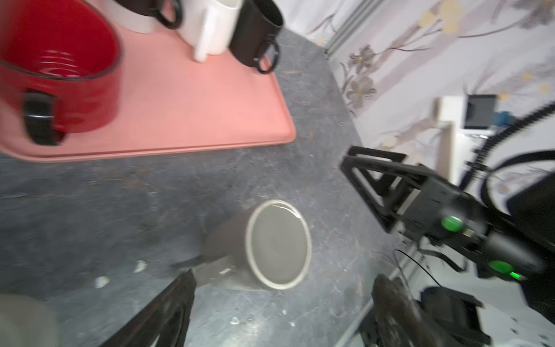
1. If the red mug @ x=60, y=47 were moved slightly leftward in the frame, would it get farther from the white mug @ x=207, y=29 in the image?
Yes
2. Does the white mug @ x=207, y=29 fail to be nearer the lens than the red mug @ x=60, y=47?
Yes
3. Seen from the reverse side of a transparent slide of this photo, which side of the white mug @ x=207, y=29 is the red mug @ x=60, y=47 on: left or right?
Right
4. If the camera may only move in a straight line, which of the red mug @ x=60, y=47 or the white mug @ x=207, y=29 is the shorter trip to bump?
The red mug
